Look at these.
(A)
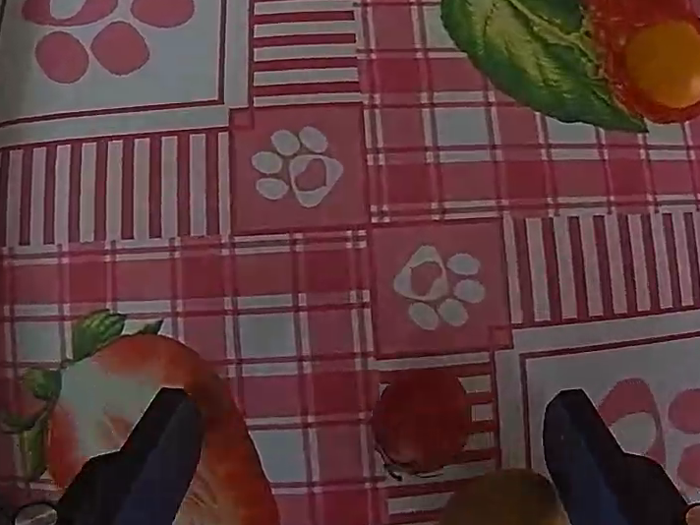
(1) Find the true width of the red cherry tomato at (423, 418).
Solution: 2.1 cm
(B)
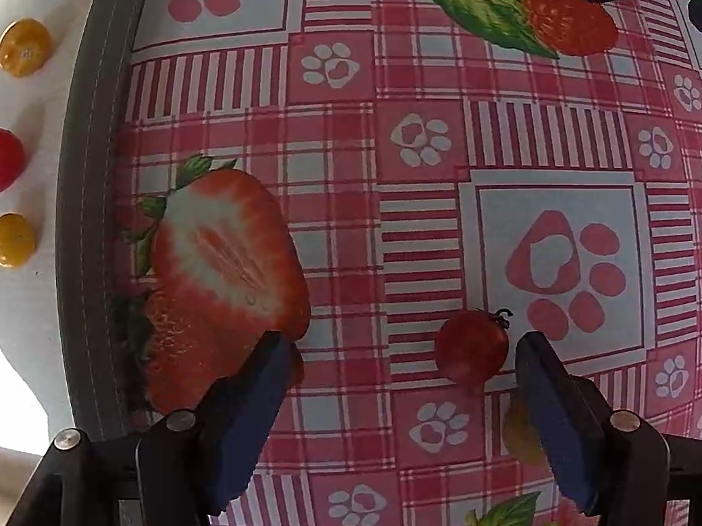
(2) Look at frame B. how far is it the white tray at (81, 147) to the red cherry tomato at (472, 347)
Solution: 13.0 cm
